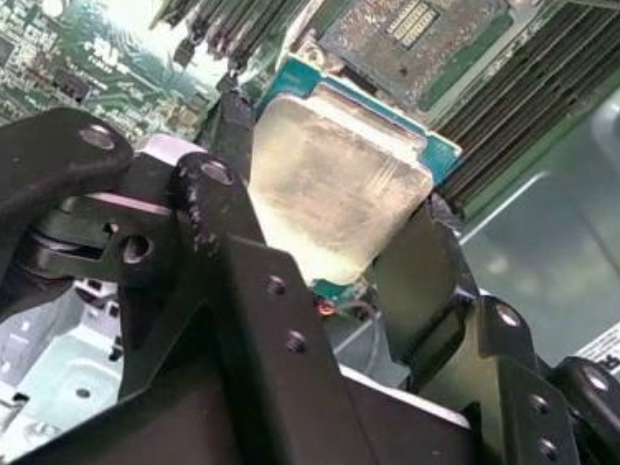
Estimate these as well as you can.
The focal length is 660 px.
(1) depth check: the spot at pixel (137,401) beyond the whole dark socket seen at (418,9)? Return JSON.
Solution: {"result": false}
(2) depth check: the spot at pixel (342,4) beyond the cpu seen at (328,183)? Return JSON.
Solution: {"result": true}
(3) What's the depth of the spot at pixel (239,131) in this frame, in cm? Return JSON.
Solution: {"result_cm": 13.2}
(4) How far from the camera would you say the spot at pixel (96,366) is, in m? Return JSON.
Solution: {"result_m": 0.266}
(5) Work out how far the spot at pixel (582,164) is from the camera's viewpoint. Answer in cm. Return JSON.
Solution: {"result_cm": 28.3}
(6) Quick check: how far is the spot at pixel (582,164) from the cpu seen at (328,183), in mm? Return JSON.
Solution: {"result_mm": 178}
